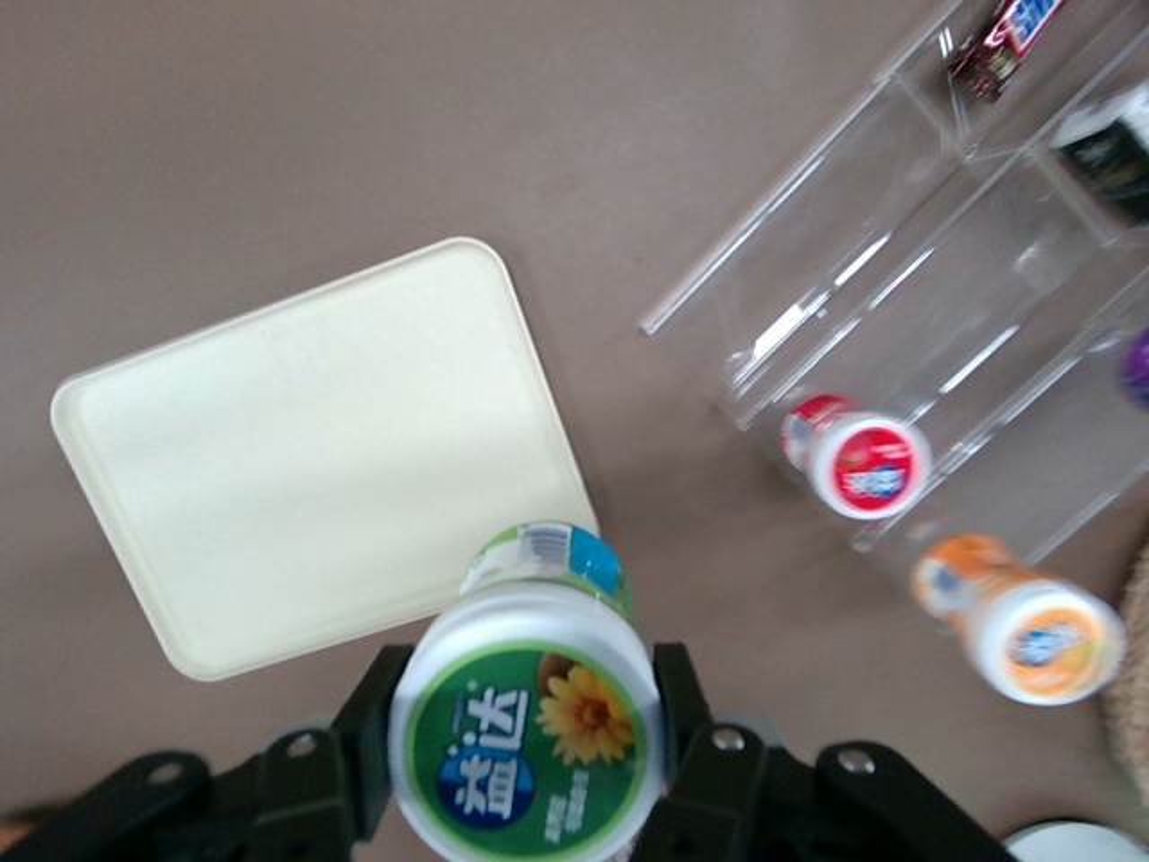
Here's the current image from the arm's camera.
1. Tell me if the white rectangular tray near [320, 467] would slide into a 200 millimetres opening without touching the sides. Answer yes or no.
no
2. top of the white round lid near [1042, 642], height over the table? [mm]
about 233 millimetres
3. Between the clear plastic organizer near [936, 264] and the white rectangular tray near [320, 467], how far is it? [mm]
about 484 millimetres
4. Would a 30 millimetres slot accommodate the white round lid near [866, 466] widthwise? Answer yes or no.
no
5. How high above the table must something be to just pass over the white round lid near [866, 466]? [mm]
about 173 millimetres
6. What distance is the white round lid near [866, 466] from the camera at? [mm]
about 347 millimetres
